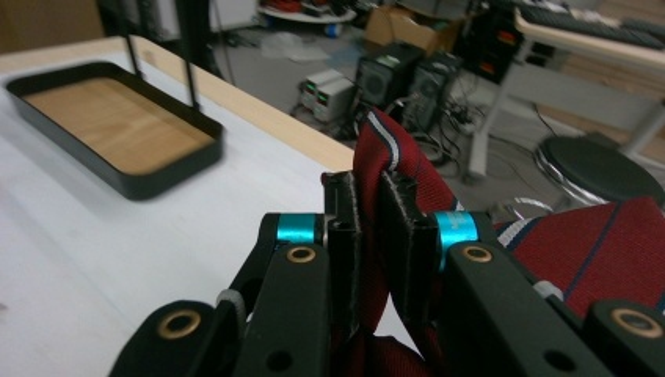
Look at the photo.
Q: How far away from the viewer does point (364,24) sit?
A: 1.97 metres B: 2.91 metres
A: B
Q: How far does point (568,117) lie from the point of view of this shot?
A: 4.72 metres B: 2.16 metres
A: B
Q: How much distance separates the camera from point (229,54)?
A: 1.26 metres B: 0.73 metres C: 2.17 metres
A: C
Q: Which has the larger distance to the camera, point (178,95) or point (226,204)?
A: point (178,95) B: point (226,204)
A: A
Q: How far is point (466,29) from me, looking through this camera?
A: 2.48 metres B: 1.22 metres C: 5.05 metres D: 0.60 metres
A: A
Q: Give the depth of point (44,201) relative to the camera.
A: 0.15 metres B: 0.25 metres
A: B
Q: Not the pixel distance, the real one: how far is point (178,95) from point (466,29)?
A: 7.94 metres B: 2.61 metres C: 4.55 metres D: 1.49 metres
A: B
